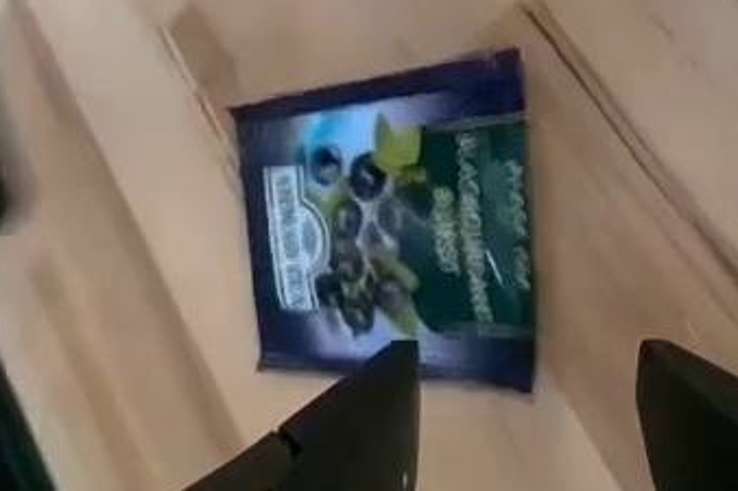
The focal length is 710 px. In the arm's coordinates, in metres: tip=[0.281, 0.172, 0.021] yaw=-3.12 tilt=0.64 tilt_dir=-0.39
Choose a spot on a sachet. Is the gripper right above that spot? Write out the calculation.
Sachet: pixel (396, 243)
Going straight down, the gripper lands at: (603, 334)
Error right in the image ~ -0.044 m
Error up in the image ~ 0.014 m
Image right, in the arm's axes = (cos(yaw), sin(yaw)) = (cos(-3.12), sin(-3.12)) = (-1.000, -0.022)
Image up, in the arm's axes = (-sin(yaw), cos(yaw)) = (0.022, -1.000)
Move = error right * image right + error up * image up = -0.044 * (-1.000, -0.022) + 0.014 * (0.022, -1.000) = (0.044, -0.013) m
Target = tip + move = (0.281, 0.172) + (0.044, -0.013) = (0.325, 0.159) m
Length of the move = sqrt(0.044**2 + (-0.013)**2) = 0.046 m
Lined up (within 0.02 m)? 0.046 >= 0.02, so no
